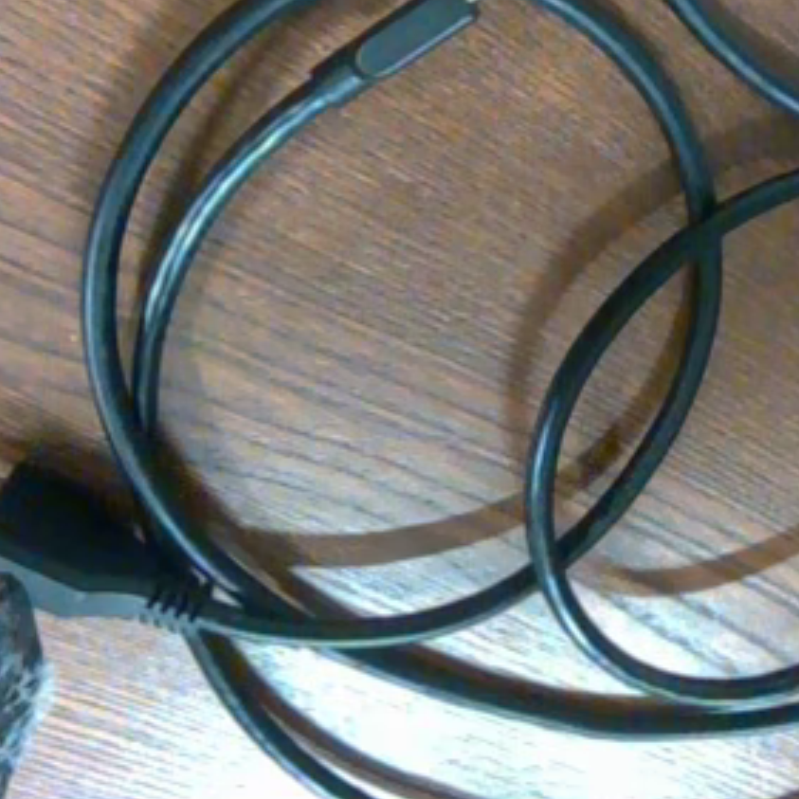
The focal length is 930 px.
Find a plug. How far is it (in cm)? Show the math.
Position in the image: (38, 530)
Endpoints: (40, 606), (89, 491)
Apparent span = sqrt((89 - 40)**2 + (606 - 491)**2) = 125 px
Actual span ~ 2.3 cm
Depth = focal length * actual span / apparent span = 930 * 2.3 / 125 = 17.1 cm
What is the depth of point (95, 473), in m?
0.171
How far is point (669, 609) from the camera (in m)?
0.213
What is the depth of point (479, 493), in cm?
19.2
